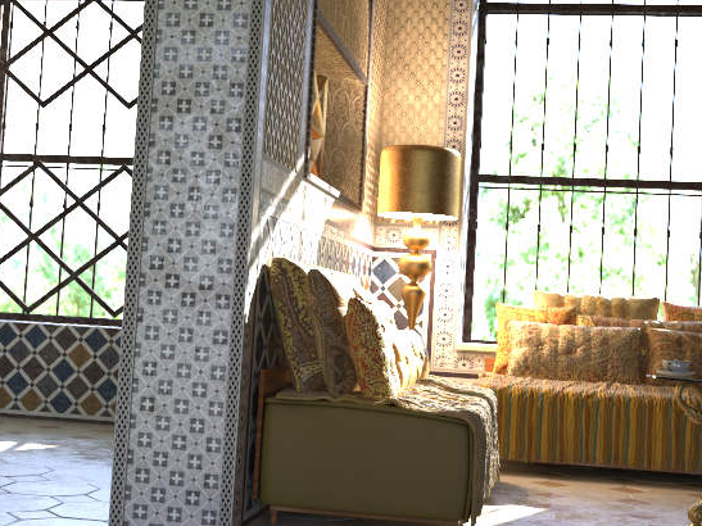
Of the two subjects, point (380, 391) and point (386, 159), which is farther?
point (386, 159)

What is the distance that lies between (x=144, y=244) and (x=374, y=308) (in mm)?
1483

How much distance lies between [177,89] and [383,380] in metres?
2.06

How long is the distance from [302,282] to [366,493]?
52.1 inches

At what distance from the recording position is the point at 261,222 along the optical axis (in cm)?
667

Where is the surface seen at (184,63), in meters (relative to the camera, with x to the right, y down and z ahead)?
(-0.95, -1.13, 6.42)

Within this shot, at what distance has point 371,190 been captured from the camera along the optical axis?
10.9 m

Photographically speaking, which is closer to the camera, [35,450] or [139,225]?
[139,225]

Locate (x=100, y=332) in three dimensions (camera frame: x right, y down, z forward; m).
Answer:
(-2.57, 0.72, 11.68)

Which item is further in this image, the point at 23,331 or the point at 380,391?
the point at 23,331

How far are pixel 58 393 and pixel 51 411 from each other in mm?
196

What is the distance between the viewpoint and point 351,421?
654cm

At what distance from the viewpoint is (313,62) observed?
7.84 m

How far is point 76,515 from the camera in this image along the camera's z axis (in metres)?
6.70

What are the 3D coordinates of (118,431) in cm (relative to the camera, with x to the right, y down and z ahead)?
(-129, 94, 635)

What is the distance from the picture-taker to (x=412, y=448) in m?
6.47

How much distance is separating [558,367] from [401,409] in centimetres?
396

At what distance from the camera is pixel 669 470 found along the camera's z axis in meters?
9.51

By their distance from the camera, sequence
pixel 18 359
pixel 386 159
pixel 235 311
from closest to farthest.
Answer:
pixel 235 311 → pixel 386 159 → pixel 18 359

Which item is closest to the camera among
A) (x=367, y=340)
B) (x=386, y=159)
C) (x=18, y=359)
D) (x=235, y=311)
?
(x=235, y=311)

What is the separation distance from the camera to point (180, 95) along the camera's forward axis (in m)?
6.42

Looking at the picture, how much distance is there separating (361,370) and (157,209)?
151 centimetres

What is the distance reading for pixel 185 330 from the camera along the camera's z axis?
6340 mm
